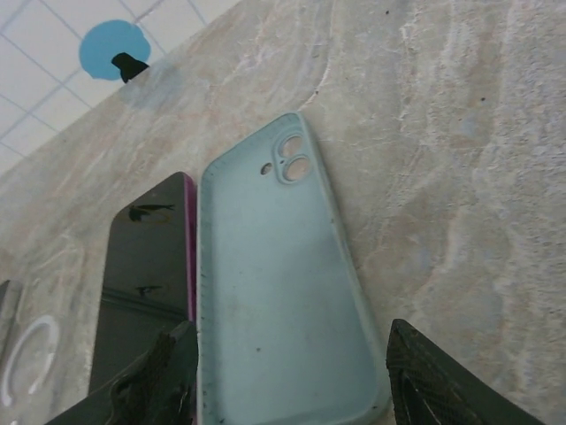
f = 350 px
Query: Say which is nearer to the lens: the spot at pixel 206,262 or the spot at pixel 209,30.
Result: The spot at pixel 206,262
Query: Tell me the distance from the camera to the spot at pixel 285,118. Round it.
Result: Approximately 21 centimeters
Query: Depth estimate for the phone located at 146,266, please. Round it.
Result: Approximately 19 centimeters
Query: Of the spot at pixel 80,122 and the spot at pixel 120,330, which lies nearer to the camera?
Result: The spot at pixel 120,330
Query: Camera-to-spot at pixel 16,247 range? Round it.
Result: Approximately 33 centimeters
